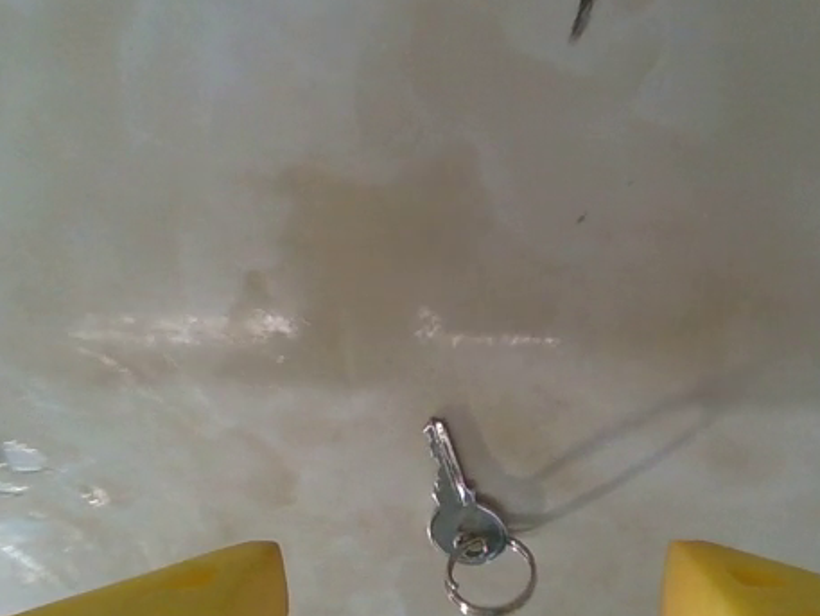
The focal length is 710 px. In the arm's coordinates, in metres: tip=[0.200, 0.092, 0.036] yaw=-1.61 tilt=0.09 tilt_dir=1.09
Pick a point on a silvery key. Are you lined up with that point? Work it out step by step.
Silvery key: pixel (458, 500)
Where the gripper would land: (487, 450)
Gap right in the image ≈ -0.005 m
Gap up in the image ≈ -0.010 m
Image right, in the arm's axes = (cos(yaw), sin(yaw)) = (cos(-1.61), sin(-1.61)) = (-0.039, -0.999)
Image up, in the arm's axes = (-sin(yaw), cos(yaw)) = (0.999, -0.039)
Move = gap right × image right + gap up × image up = -0.005 × (-0.039, -0.999) + (-0.010) × (0.999, -0.039) = (-0.010, 0.005) m
Target = tip + move = (0.200, 0.092) + (-0.010, 0.005) = (0.190, 0.097) m
Distance to move = √((-0.010)² + 0.005²) = 0.011 m
Lined up (within 0.02 m)? 0.011 < 0.02, so yes
